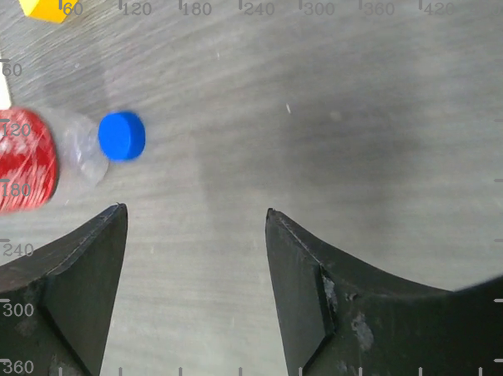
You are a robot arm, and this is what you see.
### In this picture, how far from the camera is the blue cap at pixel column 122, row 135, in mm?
About 211 millimeters.

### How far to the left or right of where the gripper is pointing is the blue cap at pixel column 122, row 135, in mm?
Left 44 millimeters.

